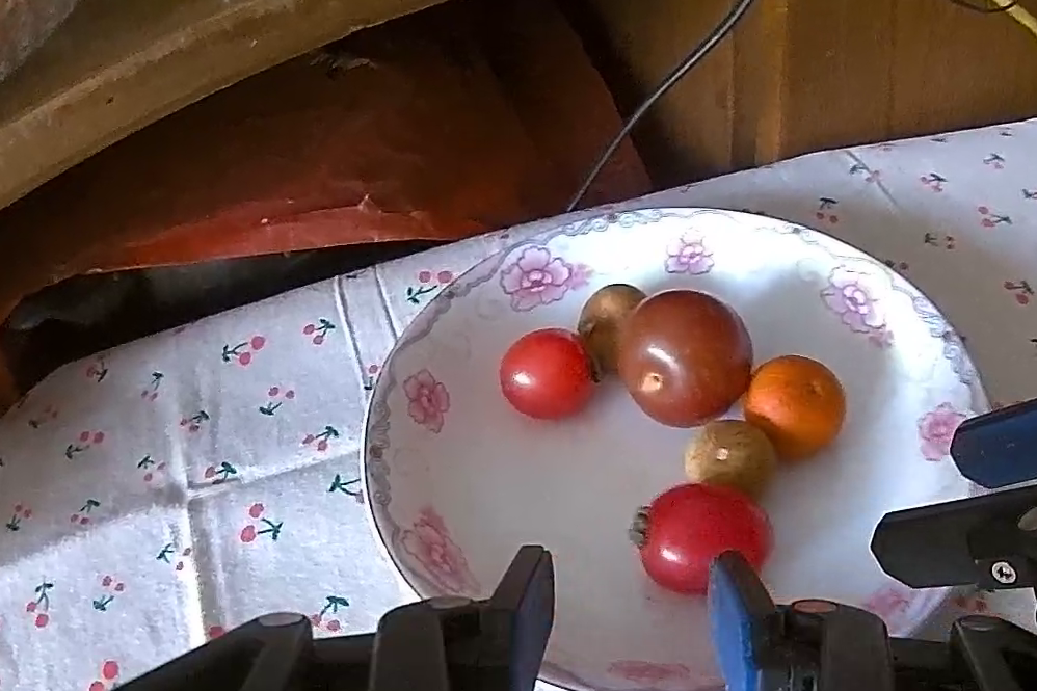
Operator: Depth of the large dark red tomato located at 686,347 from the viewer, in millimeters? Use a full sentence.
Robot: Measured from the camera, the large dark red tomato located at 686,347 is 224 mm away.
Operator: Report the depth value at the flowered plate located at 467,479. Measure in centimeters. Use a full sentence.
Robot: The distance between the lens and the flowered plate located at 467,479 is 22.9 cm.
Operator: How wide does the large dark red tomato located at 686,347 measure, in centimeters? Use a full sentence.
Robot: The span of the large dark red tomato located at 686,347 from edge to edge is 4.0 cm.
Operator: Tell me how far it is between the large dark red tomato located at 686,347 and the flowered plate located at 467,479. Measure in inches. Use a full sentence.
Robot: Going straight from the large dark red tomato located at 686,347 to the flowered plate located at 467,479 covers 3.0 in.
